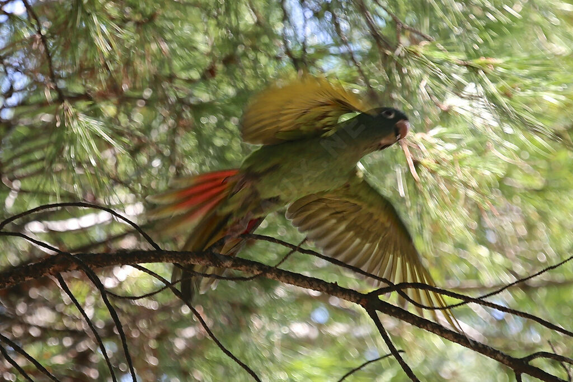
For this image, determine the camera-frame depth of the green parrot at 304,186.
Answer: approximately 890 mm
